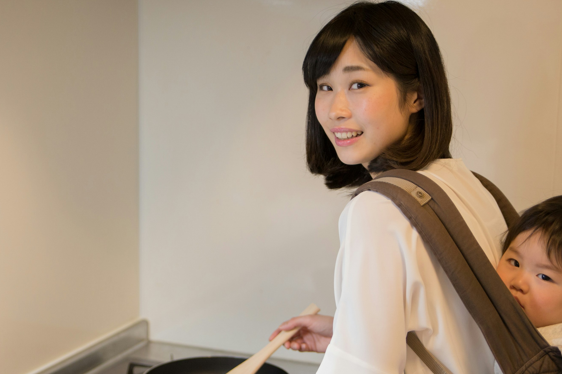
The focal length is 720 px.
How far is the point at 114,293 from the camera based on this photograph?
5.12 feet

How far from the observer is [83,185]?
1.43m

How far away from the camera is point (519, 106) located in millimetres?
1382

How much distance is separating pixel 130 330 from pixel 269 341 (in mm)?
433

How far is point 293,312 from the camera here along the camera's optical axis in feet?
5.12

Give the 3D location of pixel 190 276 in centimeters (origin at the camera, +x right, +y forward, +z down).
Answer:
(-20, 162, 20)

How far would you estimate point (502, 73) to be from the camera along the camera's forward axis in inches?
54.4

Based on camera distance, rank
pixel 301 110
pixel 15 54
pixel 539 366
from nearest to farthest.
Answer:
pixel 539 366, pixel 15 54, pixel 301 110

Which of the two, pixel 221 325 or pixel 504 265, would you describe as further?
pixel 221 325

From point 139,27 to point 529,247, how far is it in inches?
40.9

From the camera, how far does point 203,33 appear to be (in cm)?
155

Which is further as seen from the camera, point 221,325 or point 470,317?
point 221,325

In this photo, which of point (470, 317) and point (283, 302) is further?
point (283, 302)

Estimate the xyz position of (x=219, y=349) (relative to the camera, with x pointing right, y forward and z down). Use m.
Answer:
(-0.14, 1.61, 0.37)

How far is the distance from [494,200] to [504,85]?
1.61ft

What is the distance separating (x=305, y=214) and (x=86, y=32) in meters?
0.58

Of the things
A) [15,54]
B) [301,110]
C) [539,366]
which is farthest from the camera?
[301,110]

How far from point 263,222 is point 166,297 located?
0.30 metres

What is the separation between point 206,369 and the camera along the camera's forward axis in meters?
1.39

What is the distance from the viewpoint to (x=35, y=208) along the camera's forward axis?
1293 millimetres

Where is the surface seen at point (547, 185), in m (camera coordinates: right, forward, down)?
(0.49, 1.38, 0.00)

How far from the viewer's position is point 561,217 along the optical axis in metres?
0.85

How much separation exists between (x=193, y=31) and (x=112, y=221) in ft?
1.46
